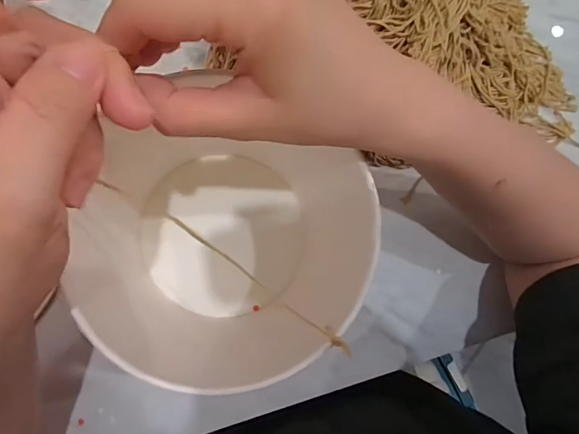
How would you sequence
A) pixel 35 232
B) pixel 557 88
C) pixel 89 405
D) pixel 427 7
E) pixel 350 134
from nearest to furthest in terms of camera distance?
pixel 35 232
pixel 350 134
pixel 427 7
pixel 89 405
pixel 557 88

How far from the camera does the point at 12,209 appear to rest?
11.6 centimetres

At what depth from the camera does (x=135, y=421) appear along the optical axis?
1.080 feet

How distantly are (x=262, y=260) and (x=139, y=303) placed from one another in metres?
0.10

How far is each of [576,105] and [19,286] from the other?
17.64 inches

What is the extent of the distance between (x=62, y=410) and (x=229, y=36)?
0.32 m

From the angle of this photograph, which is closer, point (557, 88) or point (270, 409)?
point (270, 409)

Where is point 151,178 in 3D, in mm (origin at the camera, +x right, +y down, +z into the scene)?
(-107, -30, 328)

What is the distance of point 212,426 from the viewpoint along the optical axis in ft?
1.09

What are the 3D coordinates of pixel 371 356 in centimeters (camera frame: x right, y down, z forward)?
(6.8, 11.7, 34.7)

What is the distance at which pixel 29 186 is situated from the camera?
0.12 metres

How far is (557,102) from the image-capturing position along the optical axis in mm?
384

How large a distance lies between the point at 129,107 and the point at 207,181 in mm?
200

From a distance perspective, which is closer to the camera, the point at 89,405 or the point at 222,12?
the point at 222,12

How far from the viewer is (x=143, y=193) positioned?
32.6 cm

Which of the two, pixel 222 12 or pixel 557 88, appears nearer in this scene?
pixel 222 12

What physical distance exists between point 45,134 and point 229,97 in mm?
74

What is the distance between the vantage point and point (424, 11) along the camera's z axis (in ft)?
0.91

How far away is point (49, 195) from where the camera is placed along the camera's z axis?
0.409ft

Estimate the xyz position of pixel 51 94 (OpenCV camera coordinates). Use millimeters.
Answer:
(-69, -36, 123)

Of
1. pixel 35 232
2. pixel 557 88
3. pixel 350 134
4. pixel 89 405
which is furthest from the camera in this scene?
pixel 557 88

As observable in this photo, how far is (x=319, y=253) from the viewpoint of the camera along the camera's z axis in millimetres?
342

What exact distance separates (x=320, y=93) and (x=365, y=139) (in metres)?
0.03
